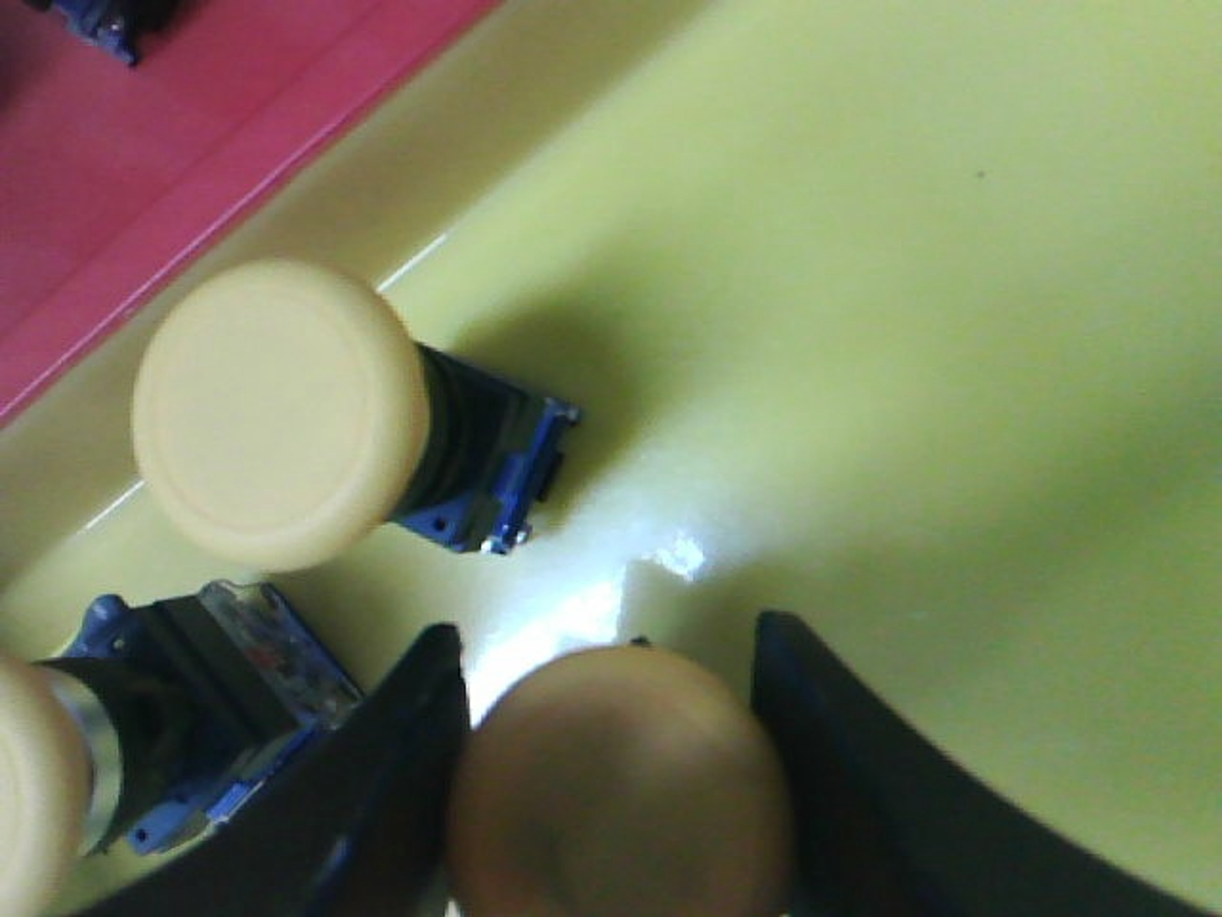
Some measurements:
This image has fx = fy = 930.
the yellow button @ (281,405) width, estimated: 3.7 cm
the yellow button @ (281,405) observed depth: 11.2 cm
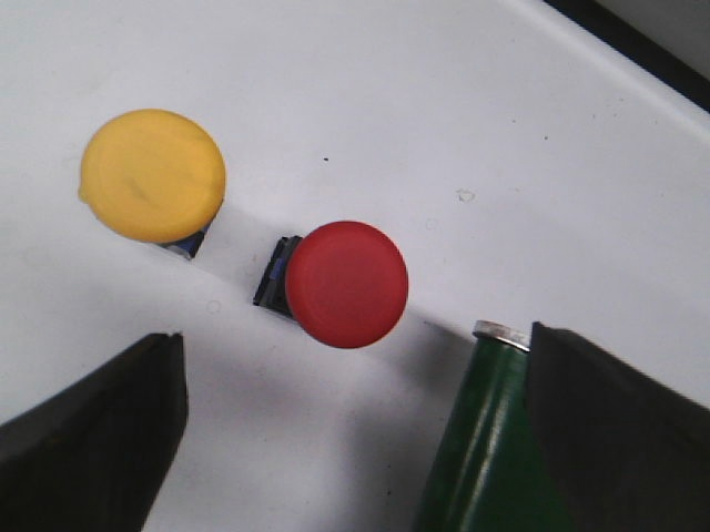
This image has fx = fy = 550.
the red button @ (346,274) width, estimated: 3.7 cm
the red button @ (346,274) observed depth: 16.4 cm
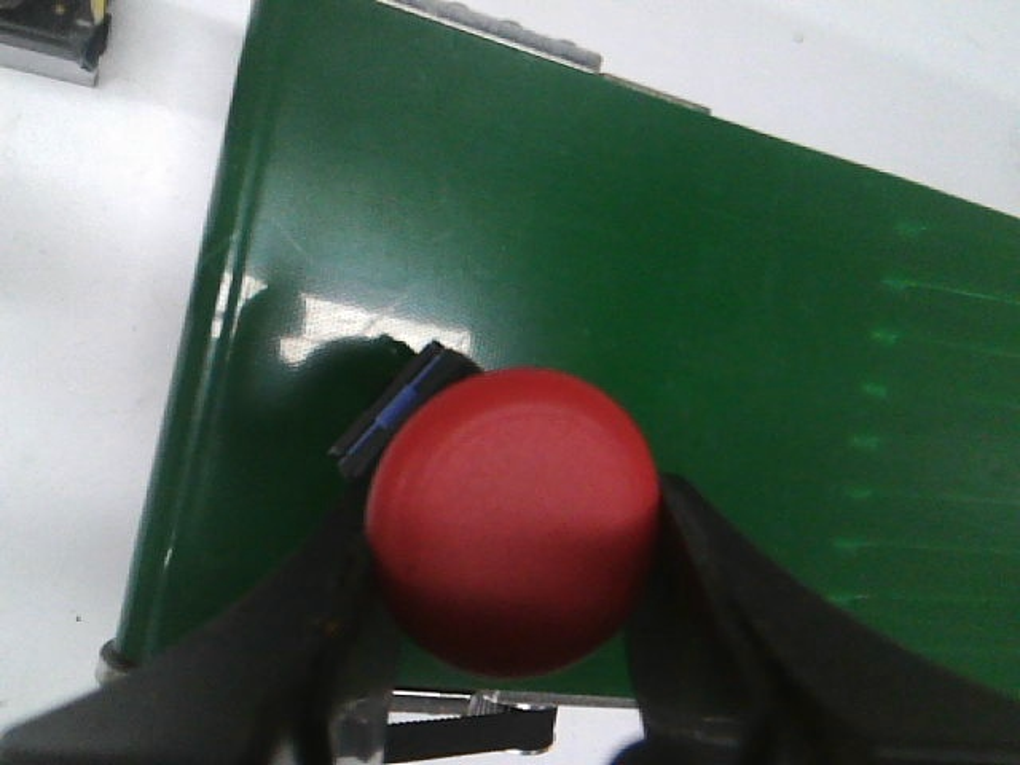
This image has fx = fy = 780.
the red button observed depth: 9.8 cm
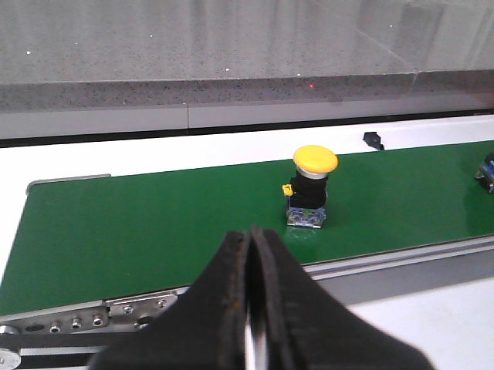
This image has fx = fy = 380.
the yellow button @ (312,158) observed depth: 33.4 cm
